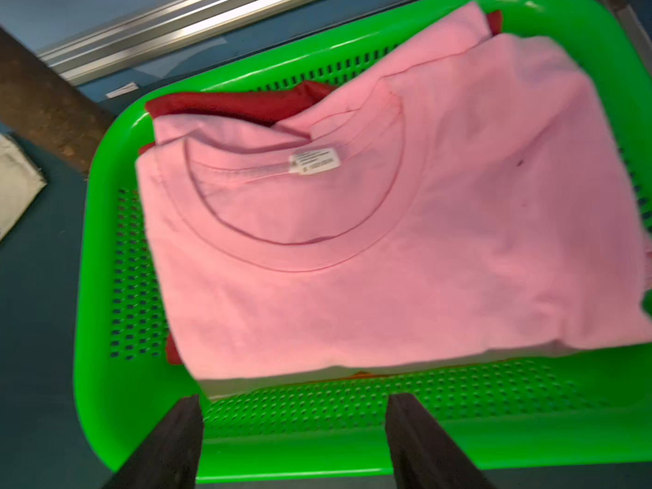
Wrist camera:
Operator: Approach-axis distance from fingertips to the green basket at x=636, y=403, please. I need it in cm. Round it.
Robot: 4 cm.
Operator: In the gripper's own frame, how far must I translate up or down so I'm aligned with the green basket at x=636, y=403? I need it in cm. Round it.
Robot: Down by 4 cm.
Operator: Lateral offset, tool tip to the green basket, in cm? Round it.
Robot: Right by 17 cm.
